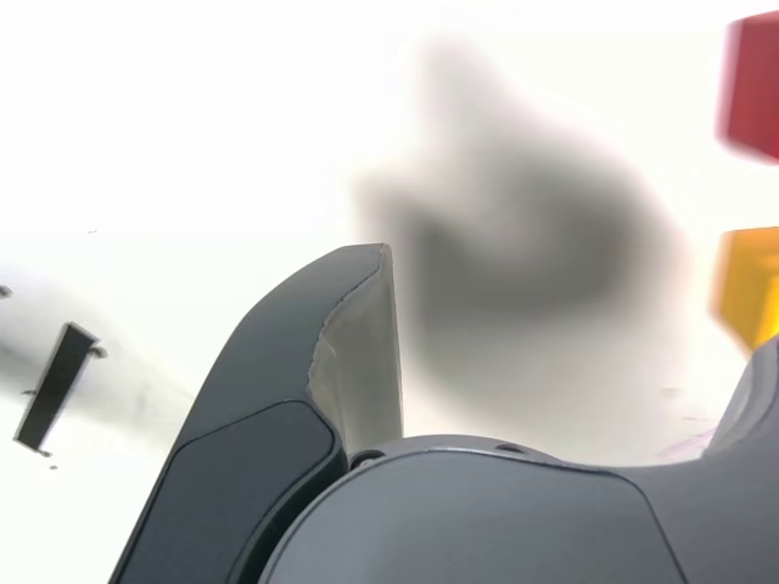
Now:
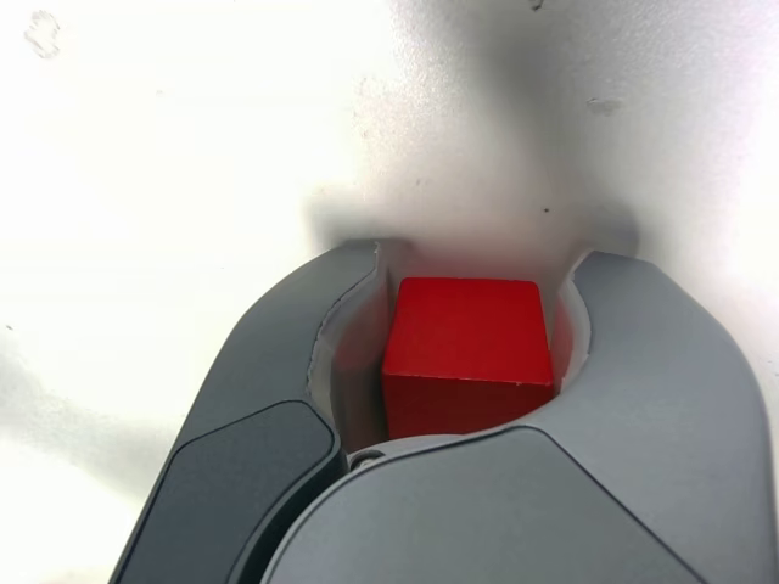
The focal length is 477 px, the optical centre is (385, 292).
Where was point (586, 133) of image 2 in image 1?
out of view
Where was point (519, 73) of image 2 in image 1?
out of view
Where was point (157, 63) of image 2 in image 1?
out of view
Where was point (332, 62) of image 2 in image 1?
out of view
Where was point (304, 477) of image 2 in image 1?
on the gripper
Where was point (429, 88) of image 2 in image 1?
out of view
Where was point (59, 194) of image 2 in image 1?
out of view
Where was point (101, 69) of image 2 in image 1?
out of view
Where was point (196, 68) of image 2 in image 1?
out of view
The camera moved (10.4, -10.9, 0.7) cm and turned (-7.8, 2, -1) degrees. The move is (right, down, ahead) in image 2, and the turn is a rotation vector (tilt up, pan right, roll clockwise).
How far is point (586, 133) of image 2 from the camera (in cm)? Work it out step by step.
In image 1: out of view, so can't triangulate
Depth by eye ≈ 11.0 cm
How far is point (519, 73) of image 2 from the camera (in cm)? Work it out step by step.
In image 1: out of view, so can't triangulate
Depth by eye ≈ 10.5 cm
